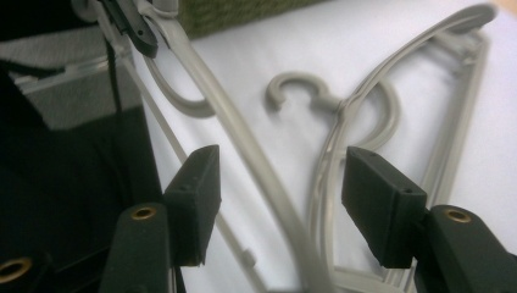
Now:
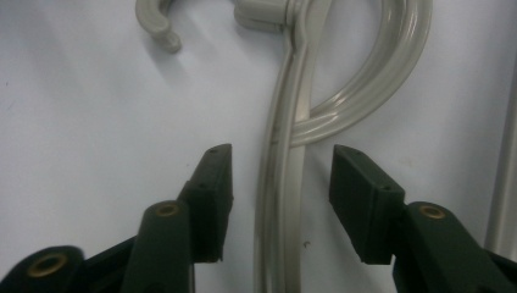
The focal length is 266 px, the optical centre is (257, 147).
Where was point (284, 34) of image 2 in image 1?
[334, 115]
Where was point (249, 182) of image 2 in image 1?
[306, 177]
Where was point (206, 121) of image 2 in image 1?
[289, 145]
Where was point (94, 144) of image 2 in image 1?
[228, 143]
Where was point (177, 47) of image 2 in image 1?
[279, 108]
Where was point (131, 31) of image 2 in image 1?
[255, 94]
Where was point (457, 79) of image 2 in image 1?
[412, 154]
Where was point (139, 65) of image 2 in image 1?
[258, 111]
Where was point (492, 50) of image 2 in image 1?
[429, 146]
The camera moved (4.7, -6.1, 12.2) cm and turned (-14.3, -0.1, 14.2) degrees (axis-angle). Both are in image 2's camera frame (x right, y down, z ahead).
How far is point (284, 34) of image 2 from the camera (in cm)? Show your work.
Match in image 1: (334, 115)
Lens distortion: small
With the camera's turn undone = (334, 115) rotated by (14.3, 0.1, -14.2) degrees = (321, 25)
Parallax in x = 321 - 284 = 37 px
Pixels from centre = 321 - 257 = 64 px
Depth = (focal length * move right - pixels from centre * move ahead) / parallax = (266 * 4.7 - 64 * 12.2) / 37 = (1250.2 - 780.8) / 37 = 469.4 / 37 = 12.7 cm
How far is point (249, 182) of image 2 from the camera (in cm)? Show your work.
Match in image 1: (306, 177)
Lens distortion: small
With the camera's turn undone = (306, 177) rotated by (14.3, 0.1, -14.2) degrees = (305, 98)
Parallax in y = 98 - 182 = -84 px
Pixels from centre = 98 - 147 = -49 px
Depth = (focal length * move down - pixels from centre * move ahead) / parallax = (266 * (-6.1) - (-49) * 12.2) / (-84) = (-1622.6 - (-597.8)) / (-84) = -1024.8 / (-84) = 12.2 cm
